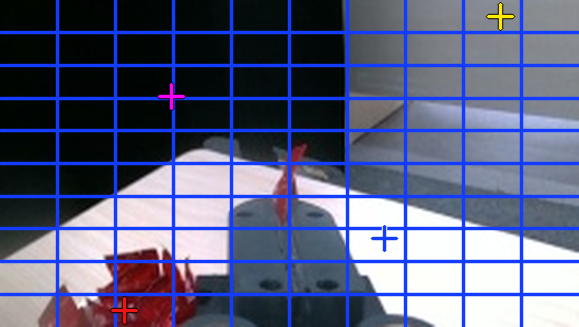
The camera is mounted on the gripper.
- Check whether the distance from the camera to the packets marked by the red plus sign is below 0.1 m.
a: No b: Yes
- a
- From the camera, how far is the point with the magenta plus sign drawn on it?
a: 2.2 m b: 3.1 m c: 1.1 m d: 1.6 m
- d
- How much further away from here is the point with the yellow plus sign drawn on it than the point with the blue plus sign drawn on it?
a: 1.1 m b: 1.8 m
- a
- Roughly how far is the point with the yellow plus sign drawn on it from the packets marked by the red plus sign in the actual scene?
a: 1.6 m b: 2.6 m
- a
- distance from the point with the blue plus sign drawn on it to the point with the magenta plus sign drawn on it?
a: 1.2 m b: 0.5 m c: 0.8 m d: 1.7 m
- a
